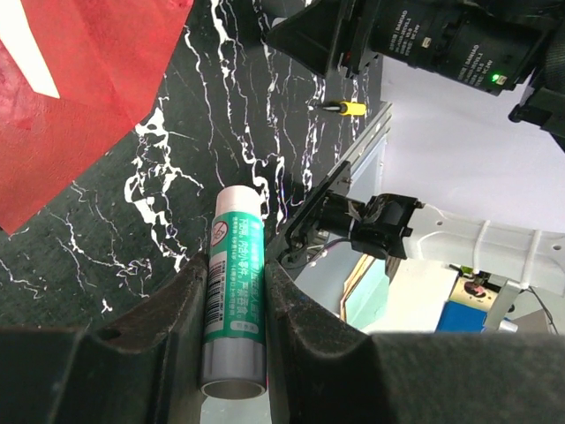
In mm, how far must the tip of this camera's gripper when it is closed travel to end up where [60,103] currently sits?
154

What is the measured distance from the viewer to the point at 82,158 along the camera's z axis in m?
0.23

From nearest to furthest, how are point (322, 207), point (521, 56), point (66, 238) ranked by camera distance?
point (66, 238) → point (521, 56) → point (322, 207)

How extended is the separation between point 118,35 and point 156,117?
0.07 meters

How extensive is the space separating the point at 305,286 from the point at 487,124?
427 millimetres

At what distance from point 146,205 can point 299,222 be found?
298mm

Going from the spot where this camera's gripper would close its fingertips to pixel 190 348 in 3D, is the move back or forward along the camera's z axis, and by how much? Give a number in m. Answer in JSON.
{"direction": "back", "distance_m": 0.062}

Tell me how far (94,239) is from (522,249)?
0.45 metres

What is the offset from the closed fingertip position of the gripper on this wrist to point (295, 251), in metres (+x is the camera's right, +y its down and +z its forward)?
(0.036, 0.040, 0.435)

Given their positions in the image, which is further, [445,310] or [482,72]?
[445,310]

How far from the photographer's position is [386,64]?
71.2 cm

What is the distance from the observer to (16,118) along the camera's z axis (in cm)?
19.3

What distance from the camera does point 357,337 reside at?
7.8cm

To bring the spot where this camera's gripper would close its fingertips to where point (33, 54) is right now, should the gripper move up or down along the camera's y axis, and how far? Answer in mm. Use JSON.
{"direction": "up", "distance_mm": 104}

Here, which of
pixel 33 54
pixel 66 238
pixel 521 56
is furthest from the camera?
pixel 521 56

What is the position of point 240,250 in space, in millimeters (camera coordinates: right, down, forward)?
(-14, 13, 128)

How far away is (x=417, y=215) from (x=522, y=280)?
13.7 centimetres

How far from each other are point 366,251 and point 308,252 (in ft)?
0.35

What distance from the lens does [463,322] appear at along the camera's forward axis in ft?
8.78

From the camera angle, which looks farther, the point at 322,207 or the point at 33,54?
the point at 322,207

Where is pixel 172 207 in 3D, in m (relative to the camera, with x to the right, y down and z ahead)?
(-0.097, -0.004, 0.327)

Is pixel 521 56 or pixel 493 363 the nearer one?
pixel 493 363

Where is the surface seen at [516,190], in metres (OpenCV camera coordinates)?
(0.433, -0.040, 0.755)

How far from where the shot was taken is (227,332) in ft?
0.36

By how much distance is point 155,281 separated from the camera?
1.105ft

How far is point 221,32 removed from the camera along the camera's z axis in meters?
0.32

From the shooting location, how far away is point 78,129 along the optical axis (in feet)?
0.74
